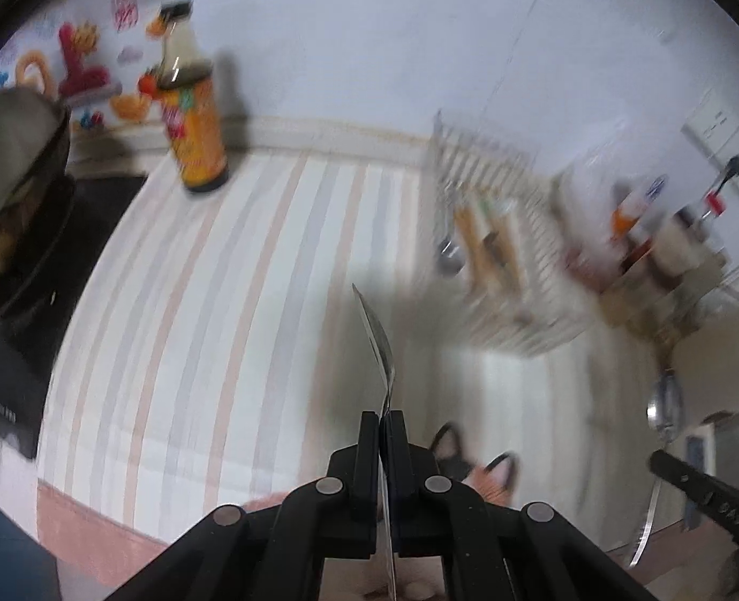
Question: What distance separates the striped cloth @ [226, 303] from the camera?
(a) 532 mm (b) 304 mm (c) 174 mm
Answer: (b) 304 mm

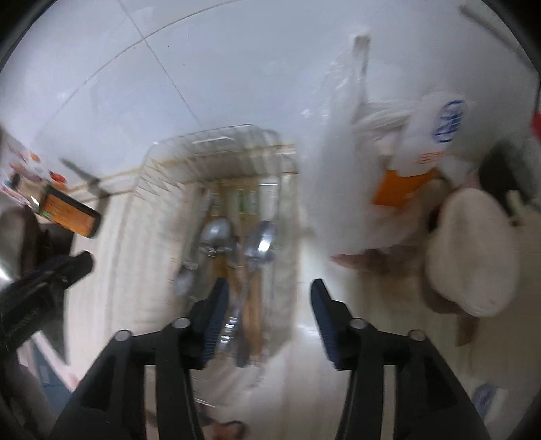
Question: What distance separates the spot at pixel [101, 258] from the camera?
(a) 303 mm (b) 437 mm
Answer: (a) 303 mm

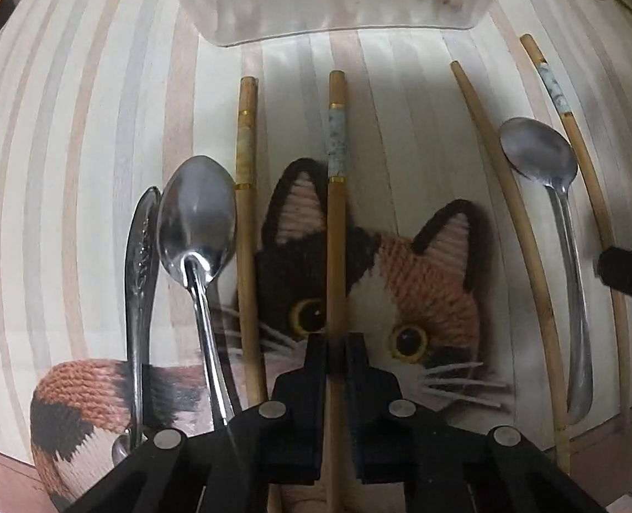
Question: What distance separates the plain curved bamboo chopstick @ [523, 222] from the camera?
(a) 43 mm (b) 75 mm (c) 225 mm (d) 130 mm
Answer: (d) 130 mm

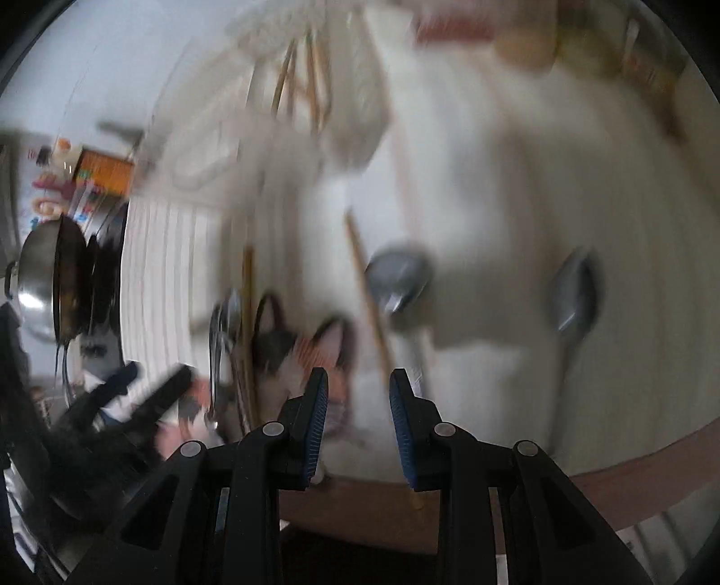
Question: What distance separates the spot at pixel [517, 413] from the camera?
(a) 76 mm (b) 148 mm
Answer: (b) 148 mm

